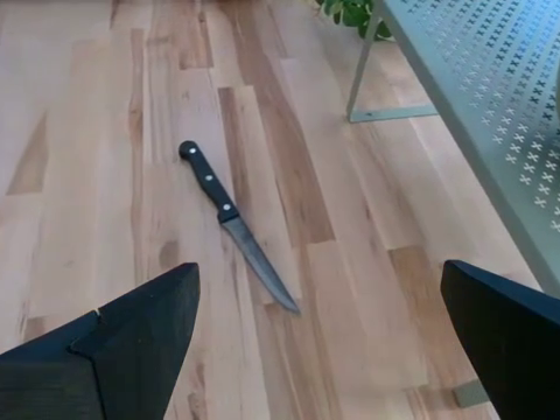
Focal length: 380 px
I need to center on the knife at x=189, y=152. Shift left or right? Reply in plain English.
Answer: Aligning the TCP with the knife at x=189, y=152 requires a shift to the left.
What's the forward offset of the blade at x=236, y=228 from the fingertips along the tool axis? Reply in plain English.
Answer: Counting only the direction the gripper points, the blade at x=236, y=228 is ahead of the jaw tips by 228 mm.
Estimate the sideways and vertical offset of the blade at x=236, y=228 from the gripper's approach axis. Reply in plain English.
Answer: The in-plane displacement from the gripper axis to the blade at x=236, y=228 amounts to 63 mm left and 82 mm down.
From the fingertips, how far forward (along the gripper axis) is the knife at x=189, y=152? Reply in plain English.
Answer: Ignoring sideways offset, the knife at x=189, y=152 is ahead of the fingertips along the gripper's pointing direction by 289 mm.
